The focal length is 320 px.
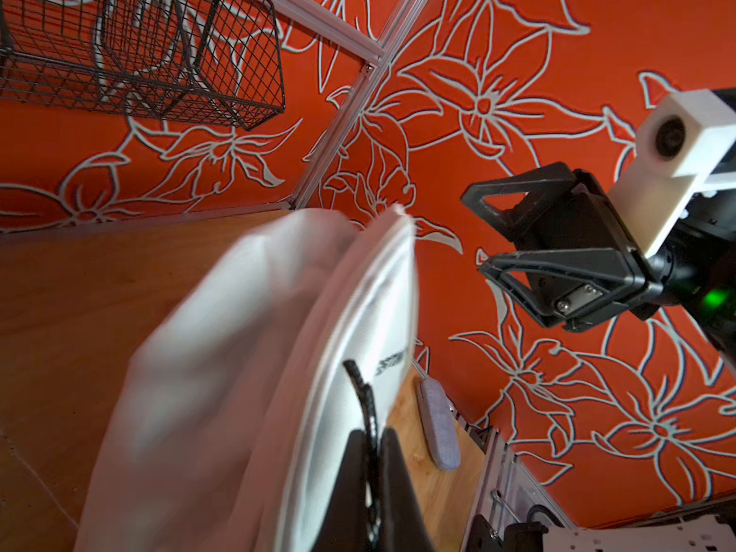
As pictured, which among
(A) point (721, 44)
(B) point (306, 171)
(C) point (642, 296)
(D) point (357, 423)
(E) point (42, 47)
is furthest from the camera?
(B) point (306, 171)

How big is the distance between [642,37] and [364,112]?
1.647 ft

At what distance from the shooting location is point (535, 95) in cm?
56.3

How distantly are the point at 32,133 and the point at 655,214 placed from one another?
0.608m

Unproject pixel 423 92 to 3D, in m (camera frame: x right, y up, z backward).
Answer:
(0.117, 0.361, -0.657)

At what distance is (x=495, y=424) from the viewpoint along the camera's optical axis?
0.764 metres

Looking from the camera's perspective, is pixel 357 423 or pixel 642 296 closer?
pixel 357 423

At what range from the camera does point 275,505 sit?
0.323ft

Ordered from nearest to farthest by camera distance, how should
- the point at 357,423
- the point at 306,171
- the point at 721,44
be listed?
1. the point at 357,423
2. the point at 721,44
3. the point at 306,171

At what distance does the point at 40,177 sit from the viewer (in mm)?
411

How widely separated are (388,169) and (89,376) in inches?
24.54

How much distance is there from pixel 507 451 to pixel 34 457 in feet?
2.641

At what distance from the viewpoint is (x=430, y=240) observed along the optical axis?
2.393 feet

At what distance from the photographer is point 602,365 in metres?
0.618

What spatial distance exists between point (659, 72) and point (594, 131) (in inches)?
4.09

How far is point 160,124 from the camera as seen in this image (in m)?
0.471

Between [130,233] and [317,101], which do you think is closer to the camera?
[130,233]

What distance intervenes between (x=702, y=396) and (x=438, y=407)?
449mm

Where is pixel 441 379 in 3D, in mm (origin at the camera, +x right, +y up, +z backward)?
(186, -243, -810)

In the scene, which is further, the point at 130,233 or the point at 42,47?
the point at 130,233

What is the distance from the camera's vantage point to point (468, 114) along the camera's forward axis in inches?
24.60

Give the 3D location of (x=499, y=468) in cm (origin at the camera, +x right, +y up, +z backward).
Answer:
(28.1, -38.5, -69.5)

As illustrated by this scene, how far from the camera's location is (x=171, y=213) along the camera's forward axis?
23.87 inches
